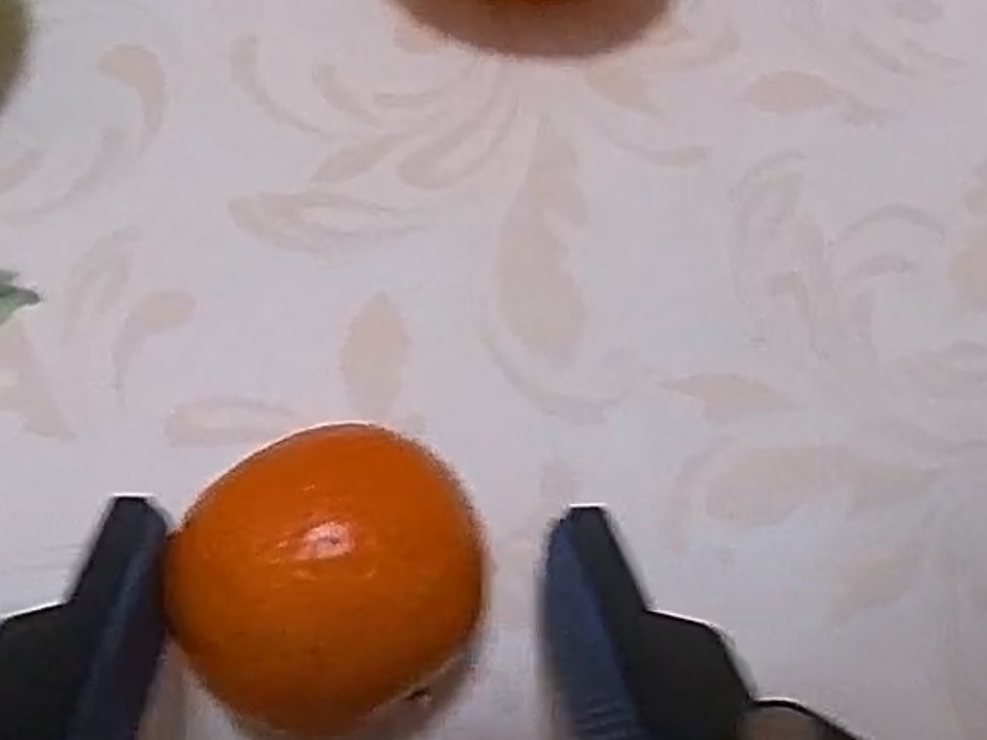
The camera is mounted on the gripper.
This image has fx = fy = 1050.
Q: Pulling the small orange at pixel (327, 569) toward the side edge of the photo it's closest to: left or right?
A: Left
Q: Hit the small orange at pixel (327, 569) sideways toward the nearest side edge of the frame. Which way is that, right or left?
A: Left
